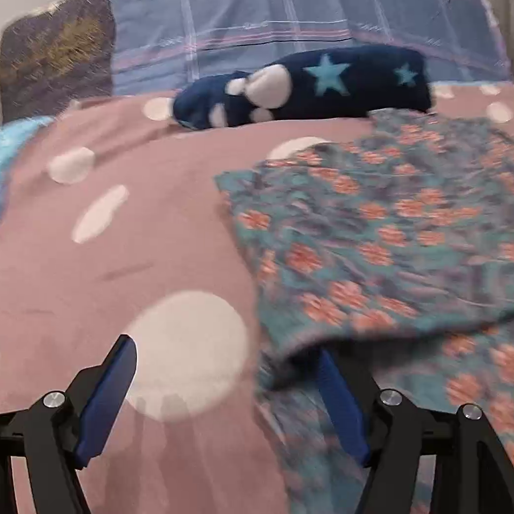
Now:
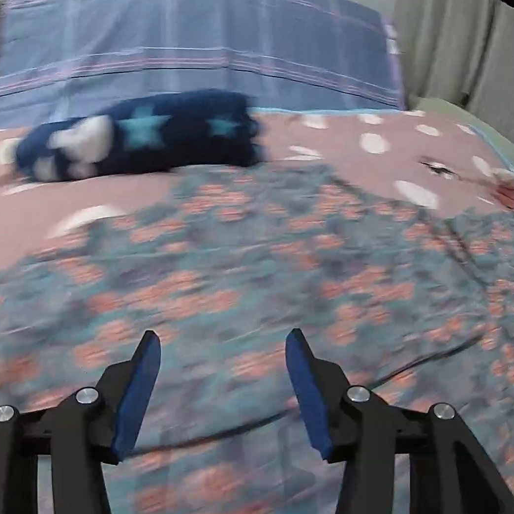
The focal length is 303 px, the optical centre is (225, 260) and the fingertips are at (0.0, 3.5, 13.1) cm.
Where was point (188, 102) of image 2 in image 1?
[367, 53]
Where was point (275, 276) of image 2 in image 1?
[498, 195]
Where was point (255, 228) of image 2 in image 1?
[459, 160]
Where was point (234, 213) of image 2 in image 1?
[438, 147]
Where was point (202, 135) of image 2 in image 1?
[388, 83]
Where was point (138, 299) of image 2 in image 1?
[398, 209]
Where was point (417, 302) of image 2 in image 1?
out of view
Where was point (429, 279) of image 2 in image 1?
out of view
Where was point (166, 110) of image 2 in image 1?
[344, 60]
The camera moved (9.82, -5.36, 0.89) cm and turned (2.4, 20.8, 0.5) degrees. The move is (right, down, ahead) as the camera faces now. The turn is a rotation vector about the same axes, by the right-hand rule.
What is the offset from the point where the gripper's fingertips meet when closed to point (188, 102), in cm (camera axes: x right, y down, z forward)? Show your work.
Match in image 1: (367, 53)
Lens distortion: too large to triangulate
Depth by eye ≈ 29.6 cm
Right of the camera ≈ -4.0 cm
Down from the camera ≈ -17.2 cm
Offset = (right, down, depth) − fingertips = (-4.0, -17.2, 29.6) − (0.0, 3.5, 13.1) = (-4.0, -20.7, 16.5) cm
Between the fingers? no
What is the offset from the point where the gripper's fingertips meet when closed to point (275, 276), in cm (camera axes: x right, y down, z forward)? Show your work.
Match in image 1: (498, 195)
Lens distortion: too large to triangulate
Depth by eye ≈ 22.0 cm
Right of the camera = (x − centre x) × depth / focal length = (275 − 225) × 22.0 / 303 = 3.6 cm
Down from the camera = (y − centre y) × depth / focal length = (276 − 260) × 22.0 / 303 = 1.2 cm
Offset = (right, down, depth) − fingertips = (3.6, 1.2, 22.0) − (0.0, 3.5, 13.1) = (3.6, -2.3, 8.9) cm
Between the fingers? no
